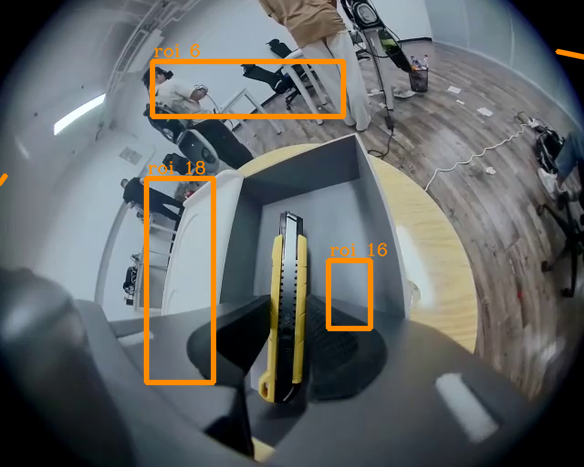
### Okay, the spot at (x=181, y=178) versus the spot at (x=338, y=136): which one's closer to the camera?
the spot at (x=338, y=136)

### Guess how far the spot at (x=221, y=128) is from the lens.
95.1 cm

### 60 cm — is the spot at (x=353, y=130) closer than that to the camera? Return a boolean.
false

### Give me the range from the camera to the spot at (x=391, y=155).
73.2 cm

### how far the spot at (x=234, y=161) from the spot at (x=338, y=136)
96.7 cm

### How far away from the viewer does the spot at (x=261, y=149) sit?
165.9 cm

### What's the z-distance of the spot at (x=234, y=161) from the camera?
116.9 cm

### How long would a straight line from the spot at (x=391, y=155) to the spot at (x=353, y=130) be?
42.8 cm

